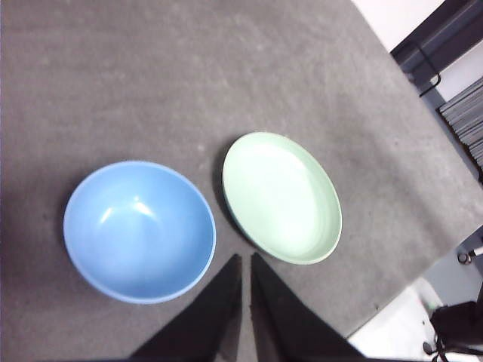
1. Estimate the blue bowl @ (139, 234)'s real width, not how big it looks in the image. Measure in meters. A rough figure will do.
~0.14 m
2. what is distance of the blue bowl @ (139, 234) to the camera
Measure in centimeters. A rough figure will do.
~36 cm
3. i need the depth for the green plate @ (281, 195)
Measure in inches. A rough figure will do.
~19 in
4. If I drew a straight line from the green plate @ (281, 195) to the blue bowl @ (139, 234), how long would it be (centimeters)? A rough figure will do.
~21 cm
